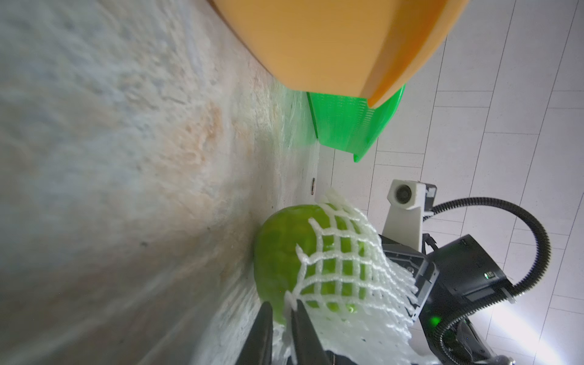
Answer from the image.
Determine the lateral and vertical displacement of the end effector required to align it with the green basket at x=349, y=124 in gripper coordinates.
In gripper coordinates, pointing the fingers straight at the green basket at x=349, y=124 calls for a shift of 9.5 cm to the right and 3.6 cm up.
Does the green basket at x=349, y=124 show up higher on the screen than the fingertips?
Yes.
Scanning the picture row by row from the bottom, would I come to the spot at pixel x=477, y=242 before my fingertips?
No.
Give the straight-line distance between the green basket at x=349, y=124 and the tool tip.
The green basket at x=349, y=124 is located 25.9 cm from the end effector's fingertips.
